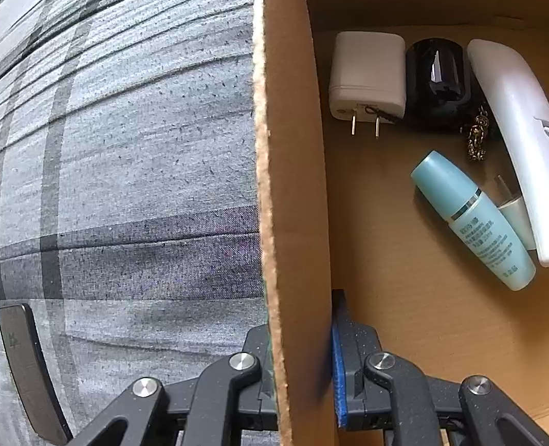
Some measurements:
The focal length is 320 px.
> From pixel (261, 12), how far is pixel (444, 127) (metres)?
0.125 meters
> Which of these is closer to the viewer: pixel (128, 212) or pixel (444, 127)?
pixel (444, 127)
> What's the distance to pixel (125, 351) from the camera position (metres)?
0.197 meters
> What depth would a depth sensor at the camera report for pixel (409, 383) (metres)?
0.066 meters
